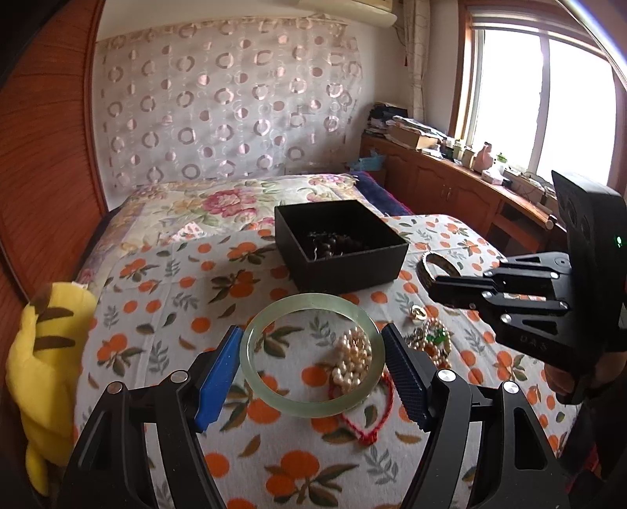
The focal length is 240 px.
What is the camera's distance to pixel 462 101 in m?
1.34

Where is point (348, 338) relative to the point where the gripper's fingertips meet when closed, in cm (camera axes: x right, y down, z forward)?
(3.2, 3.0, 7.8)

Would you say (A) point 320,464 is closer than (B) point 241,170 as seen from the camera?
Yes

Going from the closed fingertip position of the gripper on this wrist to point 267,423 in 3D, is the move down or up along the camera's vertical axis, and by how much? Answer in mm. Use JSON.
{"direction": "down", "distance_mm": 85}

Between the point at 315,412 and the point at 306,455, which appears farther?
the point at 306,455

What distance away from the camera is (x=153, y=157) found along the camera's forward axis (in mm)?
1530

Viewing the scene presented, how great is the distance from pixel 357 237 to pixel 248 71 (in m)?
1.93

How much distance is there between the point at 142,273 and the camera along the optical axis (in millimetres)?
269

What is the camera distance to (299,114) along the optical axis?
1.78 m

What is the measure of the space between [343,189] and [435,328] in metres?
1.17

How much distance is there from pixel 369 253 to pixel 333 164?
2128 mm

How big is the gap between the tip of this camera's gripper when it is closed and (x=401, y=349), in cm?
5.3

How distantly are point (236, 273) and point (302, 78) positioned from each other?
6.674ft

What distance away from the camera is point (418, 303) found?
0.27 m

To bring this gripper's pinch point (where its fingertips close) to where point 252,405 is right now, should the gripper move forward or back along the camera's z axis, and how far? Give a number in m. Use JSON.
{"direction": "forward", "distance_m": 0.034}

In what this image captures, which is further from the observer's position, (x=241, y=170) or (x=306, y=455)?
(x=241, y=170)

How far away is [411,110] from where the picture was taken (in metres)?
1.72

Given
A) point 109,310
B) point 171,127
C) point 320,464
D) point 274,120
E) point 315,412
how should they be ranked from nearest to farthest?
point 315,412
point 320,464
point 109,310
point 171,127
point 274,120

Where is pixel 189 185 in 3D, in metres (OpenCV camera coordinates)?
(-0.699, -0.463, 1.184)

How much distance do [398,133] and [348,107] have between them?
0.55m

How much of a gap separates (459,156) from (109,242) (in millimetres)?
2178

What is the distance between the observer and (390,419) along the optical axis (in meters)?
0.16

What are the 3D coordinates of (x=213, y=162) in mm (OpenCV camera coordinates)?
(-843, -886, 1785)

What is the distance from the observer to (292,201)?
3.624 ft

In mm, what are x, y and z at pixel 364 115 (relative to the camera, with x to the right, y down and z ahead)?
(488, -1443, 1941)

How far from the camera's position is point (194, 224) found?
822 millimetres

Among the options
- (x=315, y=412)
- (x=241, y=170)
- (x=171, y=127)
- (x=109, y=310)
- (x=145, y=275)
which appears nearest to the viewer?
(x=315, y=412)
